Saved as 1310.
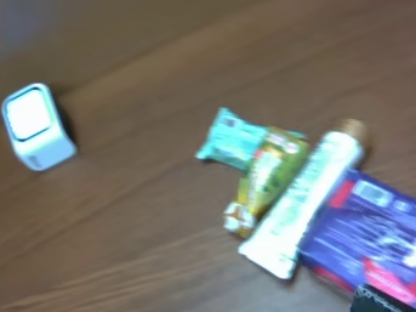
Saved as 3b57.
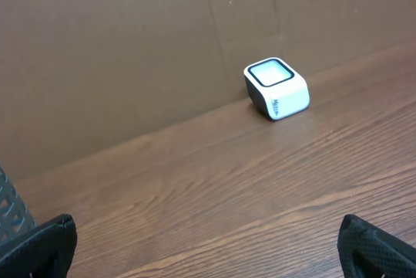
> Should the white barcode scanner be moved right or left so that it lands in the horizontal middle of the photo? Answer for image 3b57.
Left
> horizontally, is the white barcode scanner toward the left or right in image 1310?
Left
